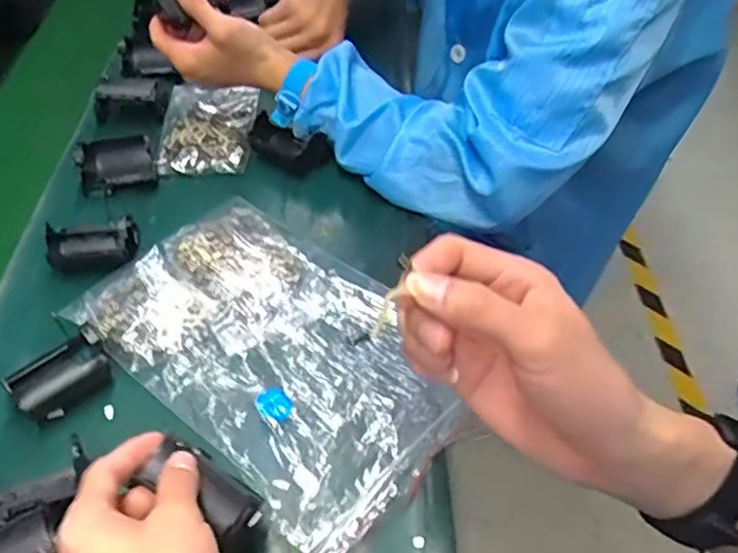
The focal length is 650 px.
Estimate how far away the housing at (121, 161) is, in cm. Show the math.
Edges: (79, 171), (153, 157)
True size ≈ 7.2 cm
Size in pixels = √((153 − 79)² + (171 − 157)²) = 75 px
Distance from the camera = focal length × true size ÷ size in pixels = 650 × 7.2 ÷ 75 = 62.4 cm
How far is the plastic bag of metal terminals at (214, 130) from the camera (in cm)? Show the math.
Edges: (161, 130), (251, 130)
True size ≈ 9.2 cm
Size in pixels = 251 − 161 = 90 px
Distance from the camera = focal length × true size ÷ size in pixels = 650 × 9.2 ÷ 90 = 66.4 cm
